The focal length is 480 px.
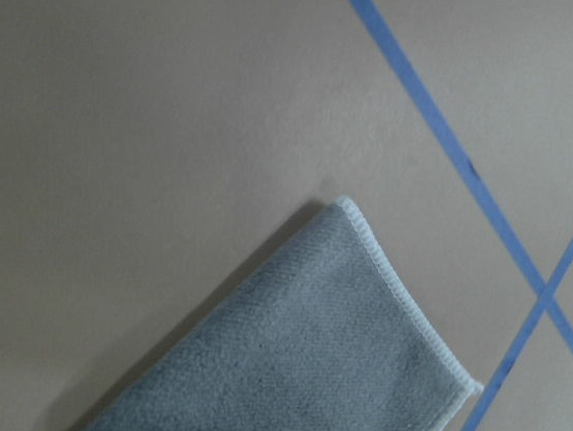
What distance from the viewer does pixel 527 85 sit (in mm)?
272

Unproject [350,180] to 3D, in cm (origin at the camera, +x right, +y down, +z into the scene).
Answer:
(2.8, -1.6, 21.4)

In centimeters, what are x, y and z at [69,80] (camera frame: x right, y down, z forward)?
(-7.0, -4.3, 15.6)

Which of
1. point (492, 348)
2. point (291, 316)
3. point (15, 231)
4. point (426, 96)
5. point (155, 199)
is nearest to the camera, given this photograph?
point (15, 231)

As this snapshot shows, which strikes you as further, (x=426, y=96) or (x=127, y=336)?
(x=426, y=96)

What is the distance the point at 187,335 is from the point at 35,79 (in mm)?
100

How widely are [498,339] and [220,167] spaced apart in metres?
0.189

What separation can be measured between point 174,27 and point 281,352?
12.9 centimetres

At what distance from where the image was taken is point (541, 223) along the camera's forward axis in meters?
0.285

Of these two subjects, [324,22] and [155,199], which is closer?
[155,199]

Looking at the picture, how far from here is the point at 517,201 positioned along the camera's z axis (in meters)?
0.273

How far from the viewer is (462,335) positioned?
0.254m

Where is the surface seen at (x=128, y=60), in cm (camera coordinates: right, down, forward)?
(-5.4, -5.3, 16.5)

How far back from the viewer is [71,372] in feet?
0.527

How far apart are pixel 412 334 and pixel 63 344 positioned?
15.3 centimetres

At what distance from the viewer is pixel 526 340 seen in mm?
282

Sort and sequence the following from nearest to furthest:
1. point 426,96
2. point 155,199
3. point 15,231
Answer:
point 15,231 → point 155,199 → point 426,96

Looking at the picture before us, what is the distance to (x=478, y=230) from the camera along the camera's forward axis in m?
0.258

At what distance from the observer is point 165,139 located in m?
0.172

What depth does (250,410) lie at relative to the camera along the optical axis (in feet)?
0.618

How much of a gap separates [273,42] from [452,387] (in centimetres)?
18.7

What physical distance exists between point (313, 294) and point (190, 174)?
71 mm

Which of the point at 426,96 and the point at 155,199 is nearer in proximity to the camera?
the point at 155,199
